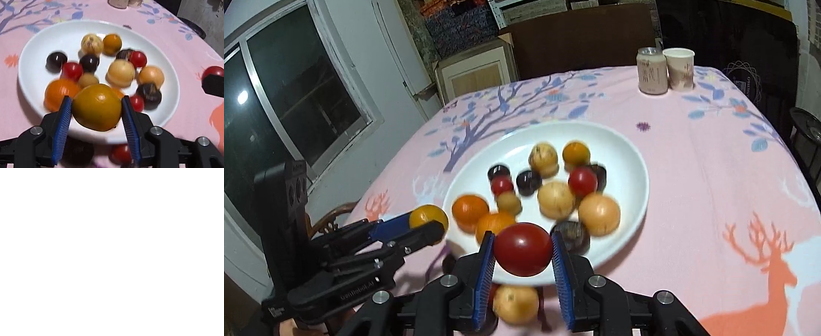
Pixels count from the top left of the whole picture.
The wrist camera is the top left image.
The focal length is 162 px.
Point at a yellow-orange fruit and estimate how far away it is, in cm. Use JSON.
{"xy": [96, 107], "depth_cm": 10.6}
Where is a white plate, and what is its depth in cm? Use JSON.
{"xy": [35, 55], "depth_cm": 24.7}
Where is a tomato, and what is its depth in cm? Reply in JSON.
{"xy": [213, 71], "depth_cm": 12.4}
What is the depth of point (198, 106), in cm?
25.3
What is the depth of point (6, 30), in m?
0.316
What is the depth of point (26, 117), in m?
0.190
